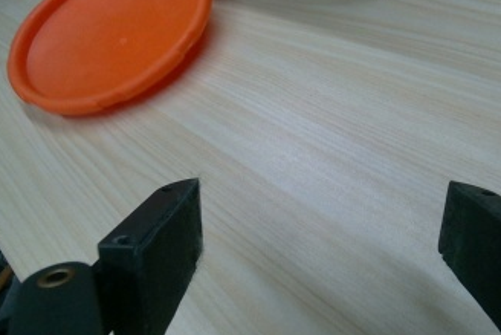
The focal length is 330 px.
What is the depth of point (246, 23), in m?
0.23
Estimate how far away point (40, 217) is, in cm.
17.4
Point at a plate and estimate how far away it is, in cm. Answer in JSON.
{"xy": [109, 48], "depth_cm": 23.7}
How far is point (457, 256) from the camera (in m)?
0.09
